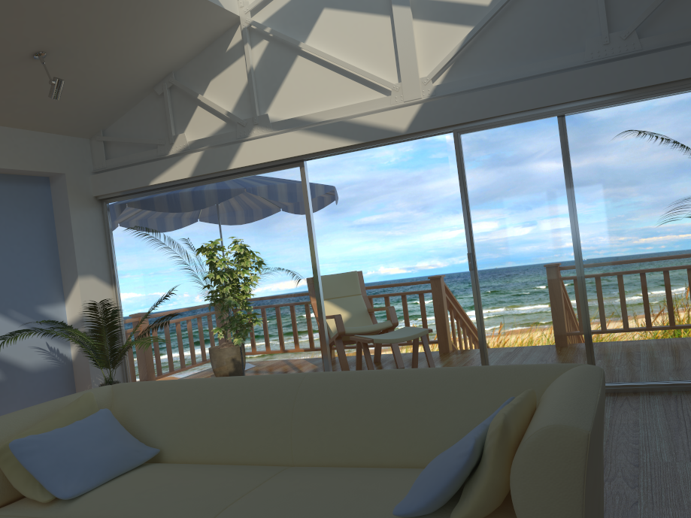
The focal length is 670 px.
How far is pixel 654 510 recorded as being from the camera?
104 inches

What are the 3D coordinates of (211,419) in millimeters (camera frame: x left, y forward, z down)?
(586, 2916, 705)

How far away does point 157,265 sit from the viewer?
20.2 feet

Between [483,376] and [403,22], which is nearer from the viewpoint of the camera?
[483,376]

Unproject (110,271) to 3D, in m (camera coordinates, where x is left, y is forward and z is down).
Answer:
(2.25, 6.37, 0.12)

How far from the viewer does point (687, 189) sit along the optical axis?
432cm

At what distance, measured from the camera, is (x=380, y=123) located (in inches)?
200

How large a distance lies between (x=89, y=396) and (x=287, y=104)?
317cm

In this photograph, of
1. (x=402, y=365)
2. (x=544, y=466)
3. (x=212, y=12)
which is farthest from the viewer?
(x=402, y=365)

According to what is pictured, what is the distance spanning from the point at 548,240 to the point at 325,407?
2597 mm

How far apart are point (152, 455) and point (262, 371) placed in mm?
2852

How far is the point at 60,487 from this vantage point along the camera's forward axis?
2.51 metres

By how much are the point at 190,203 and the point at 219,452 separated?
349 centimetres

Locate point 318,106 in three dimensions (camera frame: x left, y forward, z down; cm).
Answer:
(22, 539, -123)

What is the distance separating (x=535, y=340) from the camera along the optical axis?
476 centimetres

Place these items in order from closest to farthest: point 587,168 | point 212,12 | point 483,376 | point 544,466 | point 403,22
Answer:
point 544,466, point 483,376, point 587,168, point 403,22, point 212,12

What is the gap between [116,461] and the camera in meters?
2.73

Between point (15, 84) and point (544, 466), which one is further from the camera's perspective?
point (15, 84)

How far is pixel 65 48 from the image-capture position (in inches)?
193

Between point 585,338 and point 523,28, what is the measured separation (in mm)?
2213

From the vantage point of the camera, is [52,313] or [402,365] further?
[402,365]

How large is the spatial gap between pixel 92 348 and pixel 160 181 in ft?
5.23

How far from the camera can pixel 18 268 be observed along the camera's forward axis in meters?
5.67
